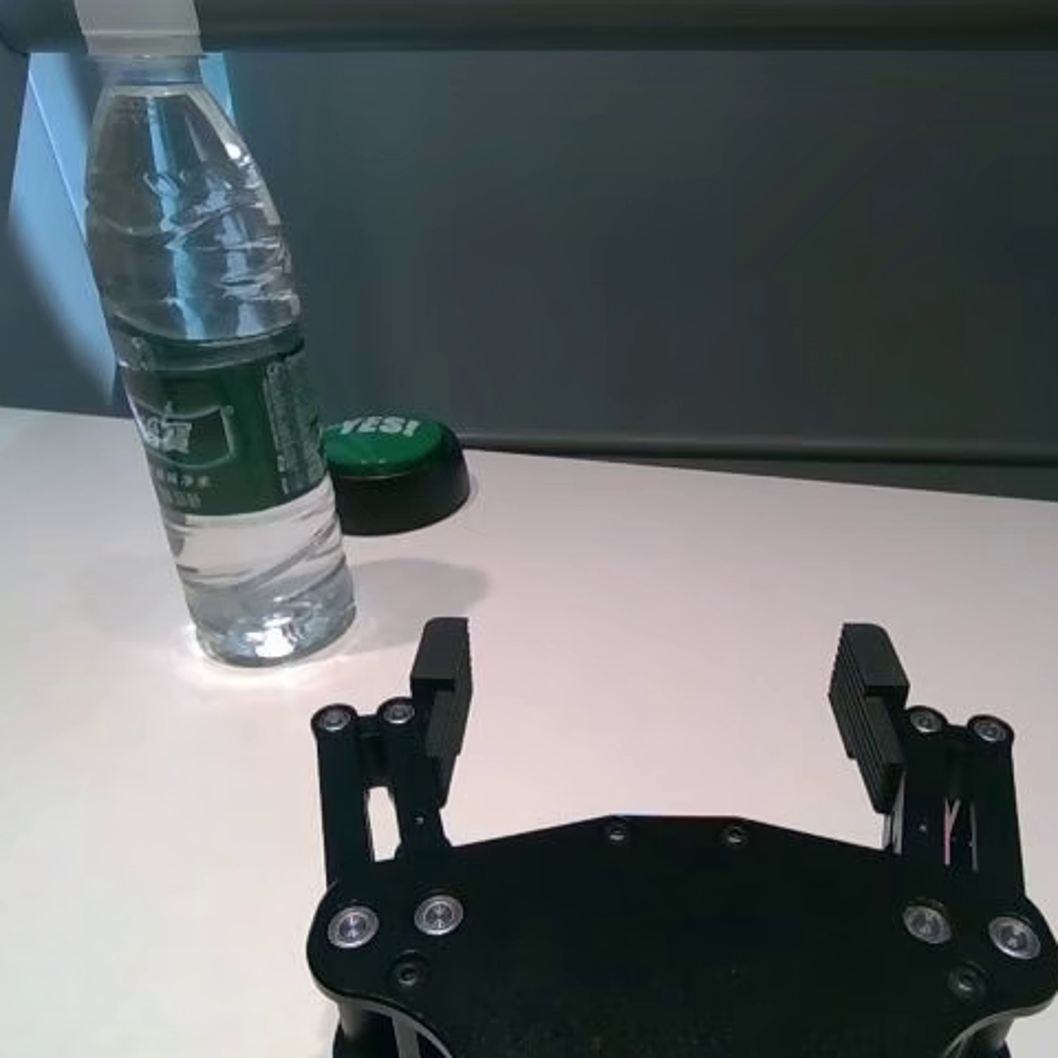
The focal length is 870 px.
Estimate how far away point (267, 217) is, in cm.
27.6
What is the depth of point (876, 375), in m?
0.988
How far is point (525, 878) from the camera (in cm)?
10.5
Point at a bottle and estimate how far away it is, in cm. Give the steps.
Pixel: (190, 265)
Opposite edges: (135, 57), (296, 656)
Size in pixels = sqrt((296 - 135)^2 + (656 - 57)^2) = 620 px
Physical size: about 20.3 cm
Distance = focal length * physical size / size in pixels = 870 * 20.3 / 620 = 28.5 cm
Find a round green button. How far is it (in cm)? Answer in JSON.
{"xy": [373, 446], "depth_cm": 42.7}
